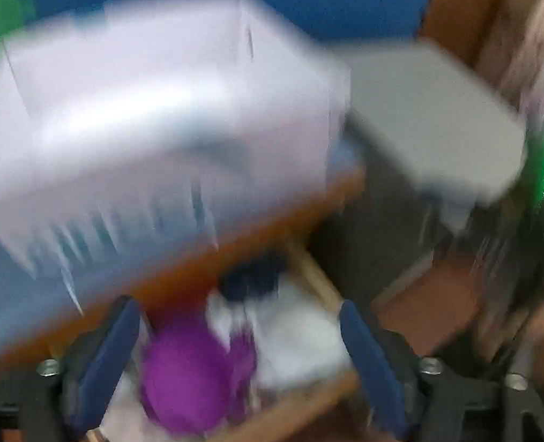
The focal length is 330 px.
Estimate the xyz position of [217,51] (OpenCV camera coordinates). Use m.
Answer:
(-0.065, -0.216, 0.377)

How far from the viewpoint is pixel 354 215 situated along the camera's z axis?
1.885 ft

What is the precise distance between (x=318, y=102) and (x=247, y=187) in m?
0.09

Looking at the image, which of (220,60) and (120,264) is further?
(220,60)

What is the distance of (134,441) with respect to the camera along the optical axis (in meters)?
0.32

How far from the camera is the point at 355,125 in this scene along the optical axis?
481 mm

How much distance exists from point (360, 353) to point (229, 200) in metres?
0.19

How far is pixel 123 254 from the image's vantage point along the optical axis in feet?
0.80

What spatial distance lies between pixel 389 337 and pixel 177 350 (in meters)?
0.32

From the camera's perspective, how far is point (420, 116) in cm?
48.6

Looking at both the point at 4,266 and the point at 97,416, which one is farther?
the point at 4,266

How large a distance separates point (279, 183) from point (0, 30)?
0.50m

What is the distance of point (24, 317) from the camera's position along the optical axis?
0.20m

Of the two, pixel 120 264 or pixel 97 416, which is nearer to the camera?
pixel 97 416

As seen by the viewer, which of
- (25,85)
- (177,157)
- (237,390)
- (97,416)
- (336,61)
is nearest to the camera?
(97,416)

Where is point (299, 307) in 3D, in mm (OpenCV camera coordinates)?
(39, 121, 449)

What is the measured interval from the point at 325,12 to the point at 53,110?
595mm

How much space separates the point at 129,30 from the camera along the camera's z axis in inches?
11.90

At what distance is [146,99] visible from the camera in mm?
366

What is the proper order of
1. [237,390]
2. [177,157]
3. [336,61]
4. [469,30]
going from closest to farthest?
[177,157], [237,390], [336,61], [469,30]

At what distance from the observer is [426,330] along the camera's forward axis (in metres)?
0.80

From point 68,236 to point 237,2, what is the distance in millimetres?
323

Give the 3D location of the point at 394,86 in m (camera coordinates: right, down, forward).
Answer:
(0.221, -0.234, 0.522)
